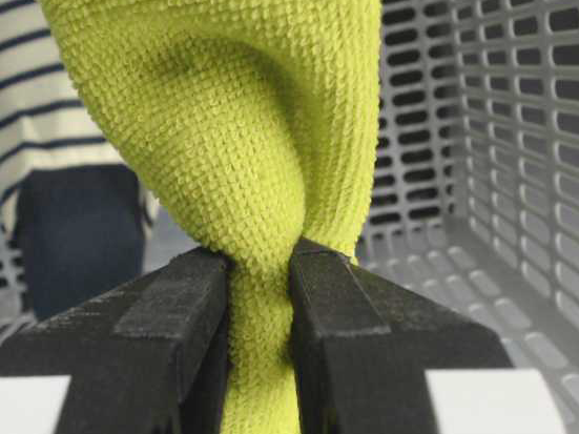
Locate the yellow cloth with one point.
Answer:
(234, 108)

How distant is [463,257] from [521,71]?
147 mm

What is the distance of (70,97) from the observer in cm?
34.8

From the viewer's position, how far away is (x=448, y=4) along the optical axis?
0.461 m

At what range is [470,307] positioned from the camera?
40.2 cm

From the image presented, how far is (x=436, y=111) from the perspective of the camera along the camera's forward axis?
50.9 centimetres

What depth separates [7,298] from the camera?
19.32 inches

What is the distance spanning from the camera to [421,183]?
50.9 centimetres

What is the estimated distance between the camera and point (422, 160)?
0.513m

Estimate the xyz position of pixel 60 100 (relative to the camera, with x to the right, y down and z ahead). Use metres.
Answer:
(-0.120, -0.061, 0.348)

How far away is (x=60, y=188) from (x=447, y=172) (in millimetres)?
292

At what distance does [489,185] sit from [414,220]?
83mm

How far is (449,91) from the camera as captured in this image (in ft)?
1.623

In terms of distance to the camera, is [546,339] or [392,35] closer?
[546,339]

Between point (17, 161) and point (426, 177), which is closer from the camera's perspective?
point (17, 161)

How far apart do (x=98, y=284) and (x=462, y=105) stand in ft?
0.905

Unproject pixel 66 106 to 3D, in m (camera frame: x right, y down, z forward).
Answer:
(-0.117, -0.058, 0.350)
